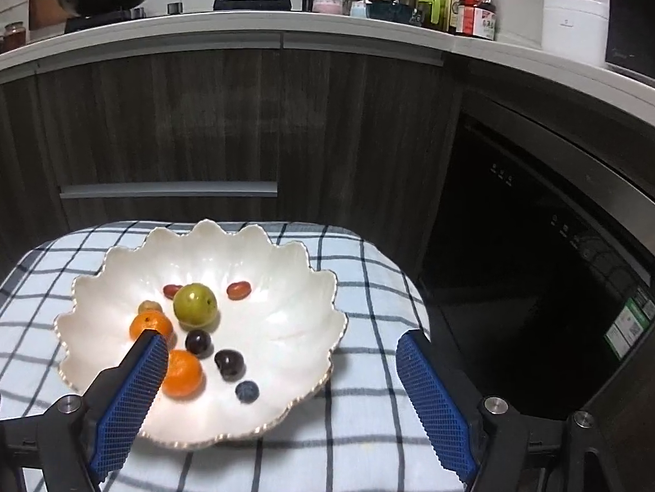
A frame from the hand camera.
In the real world, how wide is the green-yellow fruit at (194, 302)? Use cm.

4.6 centimeters

Which is farther from the spot the photo was taken from, the black dishwasher at (553, 264) or the green-yellow fruit at (194, 302)?

The black dishwasher

distance the green-yellow fruit at (194, 302) and the black dishwasher at (553, 264)
Use cm.

49.7 centimeters

Where along the depth axis is the white scalloped bowl at (288, 327), counting from the camera? Use cm.

36.4 centimeters

